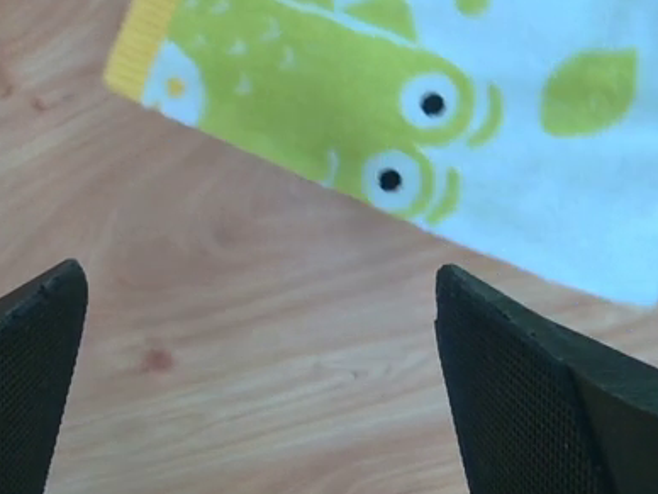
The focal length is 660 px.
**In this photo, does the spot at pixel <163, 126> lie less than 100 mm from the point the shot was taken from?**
no

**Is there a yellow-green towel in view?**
yes

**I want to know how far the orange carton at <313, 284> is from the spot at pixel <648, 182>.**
not in this picture

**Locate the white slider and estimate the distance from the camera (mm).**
not in frame

